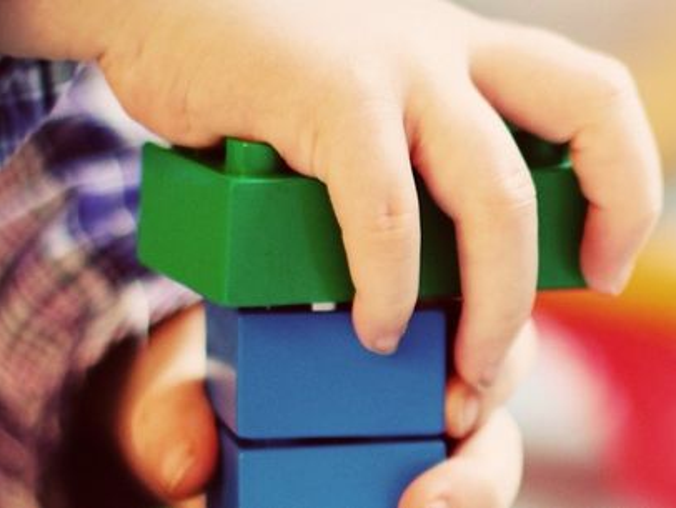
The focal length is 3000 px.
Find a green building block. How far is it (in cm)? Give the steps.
Pixel: (298, 232)
Endpoints: (137, 225), (583, 229)
Size in the image = sqrt((583 - 137)^2 + (229 - 225)^2) = 446 px
Actual size: about 6.3 cm
Distance = focal length * actual size / size in the image = 3000 * 6.3 / 446 = 42.4 cm
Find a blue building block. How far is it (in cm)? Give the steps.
Pixel: (322, 375)
Endpoints: (207, 367), (445, 383)
Size in the image = sqrt((445 - 207)^2 + (383 - 367)^2) = 239 px
Actual size: about 3.4 cm
Distance = focal length * actual size / size in the image = 3000 * 3.4 / 239 = 42.7 cm
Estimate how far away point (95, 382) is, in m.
0.519
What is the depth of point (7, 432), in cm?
55.9
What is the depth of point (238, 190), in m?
0.416
